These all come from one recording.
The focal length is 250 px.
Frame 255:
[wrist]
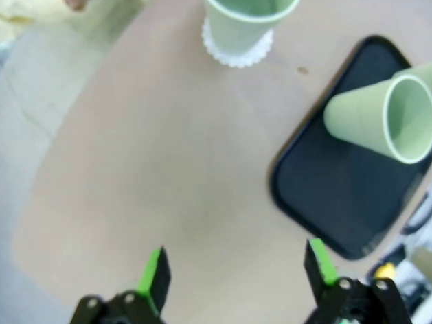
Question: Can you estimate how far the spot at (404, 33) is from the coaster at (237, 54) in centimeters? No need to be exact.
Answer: 33 cm.

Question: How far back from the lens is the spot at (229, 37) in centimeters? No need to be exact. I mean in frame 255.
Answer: 24 cm.

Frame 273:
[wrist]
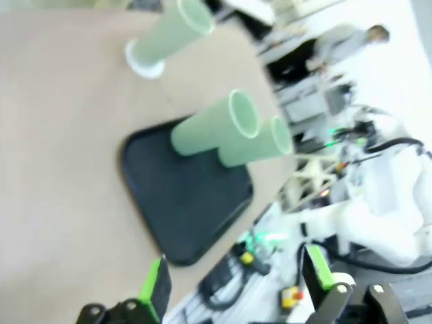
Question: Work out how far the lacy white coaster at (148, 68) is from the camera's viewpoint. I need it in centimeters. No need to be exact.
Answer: 49 cm.

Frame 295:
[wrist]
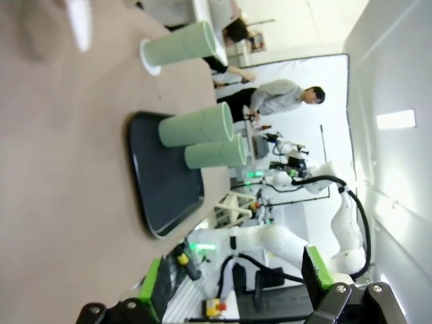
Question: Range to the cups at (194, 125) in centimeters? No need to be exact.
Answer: 54 cm.

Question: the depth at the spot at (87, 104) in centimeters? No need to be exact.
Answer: 36 cm.

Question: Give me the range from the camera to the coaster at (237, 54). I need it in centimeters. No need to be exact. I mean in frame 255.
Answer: 32 cm.

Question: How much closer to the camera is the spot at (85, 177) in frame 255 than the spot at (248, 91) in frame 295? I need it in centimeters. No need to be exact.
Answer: 213 cm.

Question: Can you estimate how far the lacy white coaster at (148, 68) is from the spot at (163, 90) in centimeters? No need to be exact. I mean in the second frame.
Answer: 6 cm.

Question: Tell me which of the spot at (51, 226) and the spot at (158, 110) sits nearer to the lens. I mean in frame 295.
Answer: The spot at (51, 226).

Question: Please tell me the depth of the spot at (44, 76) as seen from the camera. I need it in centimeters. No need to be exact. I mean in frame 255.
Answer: 108 cm.

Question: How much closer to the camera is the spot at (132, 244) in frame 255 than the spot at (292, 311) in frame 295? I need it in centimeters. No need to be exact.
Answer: 335 cm.

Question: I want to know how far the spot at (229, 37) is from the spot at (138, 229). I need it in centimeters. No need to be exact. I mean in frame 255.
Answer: 30 cm.

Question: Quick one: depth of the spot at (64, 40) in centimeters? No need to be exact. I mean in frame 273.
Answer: 34 cm.

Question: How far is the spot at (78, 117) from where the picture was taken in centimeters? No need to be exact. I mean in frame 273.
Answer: 35 cm.

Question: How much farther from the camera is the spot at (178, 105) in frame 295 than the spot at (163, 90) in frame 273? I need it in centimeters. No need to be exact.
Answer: 21 cm.

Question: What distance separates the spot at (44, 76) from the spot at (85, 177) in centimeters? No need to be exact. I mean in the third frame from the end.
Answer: 115 cm.

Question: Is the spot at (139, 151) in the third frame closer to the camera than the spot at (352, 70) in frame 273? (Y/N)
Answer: Y.

